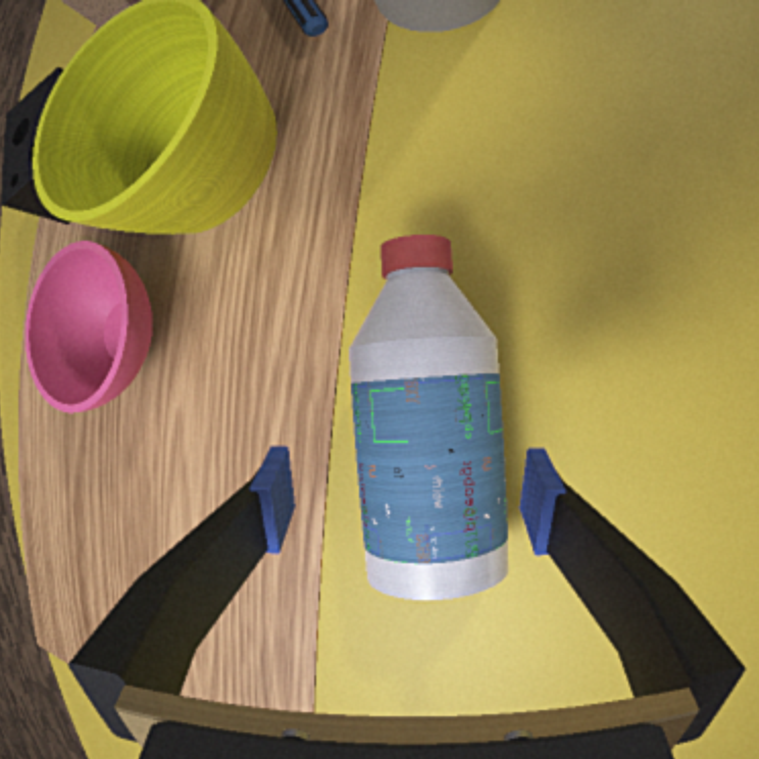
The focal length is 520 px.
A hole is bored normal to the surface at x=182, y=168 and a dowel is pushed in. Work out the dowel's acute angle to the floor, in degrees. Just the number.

4

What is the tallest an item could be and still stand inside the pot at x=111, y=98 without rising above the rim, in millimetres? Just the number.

80

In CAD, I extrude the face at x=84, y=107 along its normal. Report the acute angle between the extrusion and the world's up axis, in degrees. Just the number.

84

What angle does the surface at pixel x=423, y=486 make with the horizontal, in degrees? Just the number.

6

